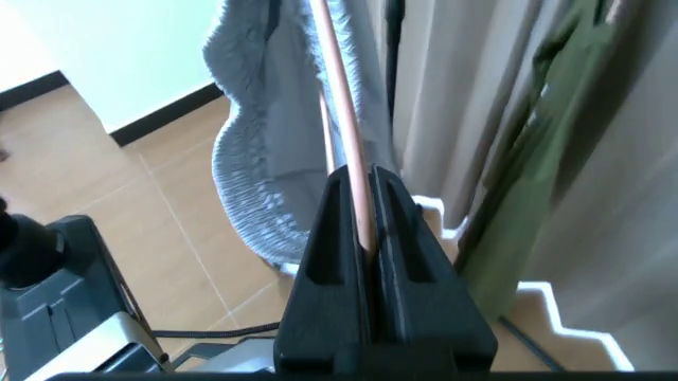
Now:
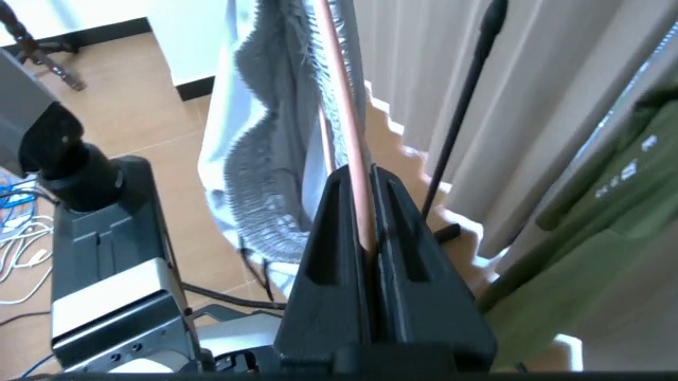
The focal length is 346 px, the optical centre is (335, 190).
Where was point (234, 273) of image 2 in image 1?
[215, 306]
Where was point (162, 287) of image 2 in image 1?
[130, 340]
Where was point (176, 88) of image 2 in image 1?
[110, 135]
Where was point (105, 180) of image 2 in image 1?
[43, 248]
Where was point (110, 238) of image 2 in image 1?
[63, 306]
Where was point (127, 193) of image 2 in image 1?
[72, 255]
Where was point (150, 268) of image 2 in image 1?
[113, 324]
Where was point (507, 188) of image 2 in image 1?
[453, 160]
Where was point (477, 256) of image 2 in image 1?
[444, 229]
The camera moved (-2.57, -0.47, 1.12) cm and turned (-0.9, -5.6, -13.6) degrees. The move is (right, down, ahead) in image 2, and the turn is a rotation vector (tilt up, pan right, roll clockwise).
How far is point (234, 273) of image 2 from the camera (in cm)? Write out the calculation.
Same point in image 1: (215, 306)
Lens distortion: small
Corrected for the turn = (215, 306) rotated by (0.9, 5.6, 13.6) degrees = (230, 270)
Parallax in x = 230 − 234 = -4 px, too small to triangulate
Estimated depth ≈ 116.3 cm
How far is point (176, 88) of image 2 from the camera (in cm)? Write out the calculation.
Same point in image 1: (110, 135)
Lens distortion: small
Corrected for the turn = (110, 135) rotated by (0.9, 5.6, 13.6) degrees = (173, 88)
Parallax in x = 173 − 176 = -3 px, too small to triangulate
Estimated depth ≈ 171.1 cm
